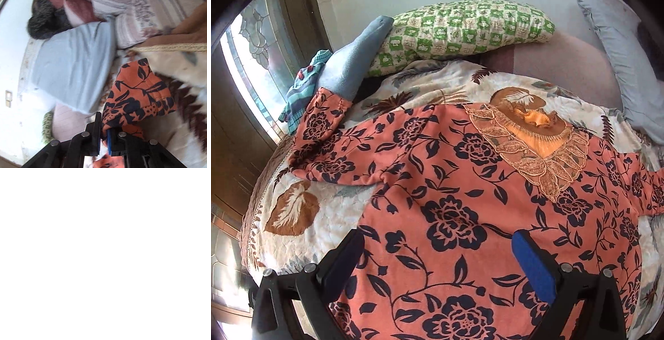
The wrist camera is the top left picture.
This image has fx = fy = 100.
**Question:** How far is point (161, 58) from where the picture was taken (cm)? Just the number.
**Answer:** 16.7

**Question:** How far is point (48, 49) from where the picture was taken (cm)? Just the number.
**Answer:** 50.7

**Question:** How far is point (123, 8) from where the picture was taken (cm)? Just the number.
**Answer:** 28.1

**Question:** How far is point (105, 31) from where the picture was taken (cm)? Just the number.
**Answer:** 31.9

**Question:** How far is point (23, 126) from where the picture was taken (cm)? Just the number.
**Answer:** 71.7

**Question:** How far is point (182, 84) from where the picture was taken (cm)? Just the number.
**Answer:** 12.3

